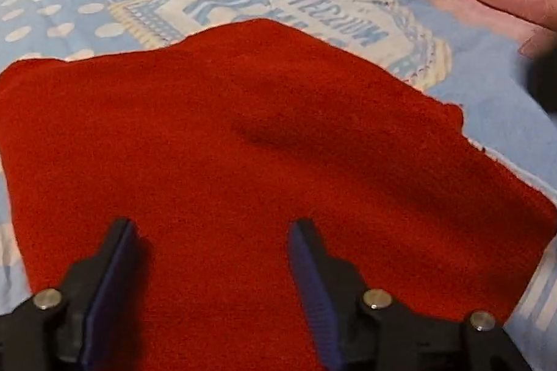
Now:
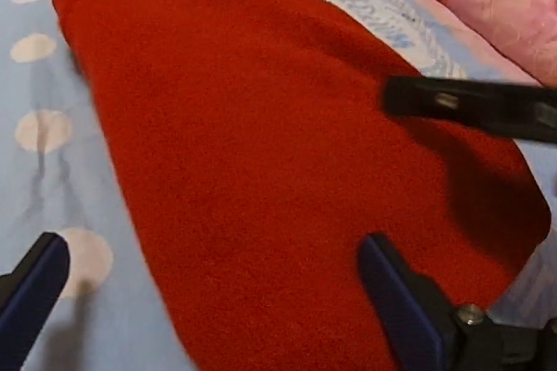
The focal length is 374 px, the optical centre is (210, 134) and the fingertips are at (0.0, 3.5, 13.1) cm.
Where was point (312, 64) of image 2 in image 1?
[239, 119]
